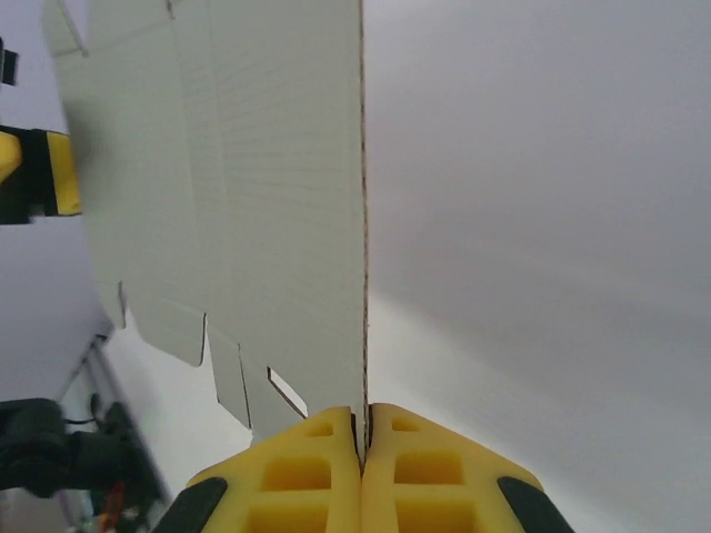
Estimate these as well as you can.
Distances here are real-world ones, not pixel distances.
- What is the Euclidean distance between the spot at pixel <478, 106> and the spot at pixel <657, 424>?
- 29.4 cm
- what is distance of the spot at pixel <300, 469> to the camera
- 7.2 cm
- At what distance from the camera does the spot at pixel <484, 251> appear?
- 33.1 cm
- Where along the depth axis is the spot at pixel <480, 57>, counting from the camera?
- 42.6 cm
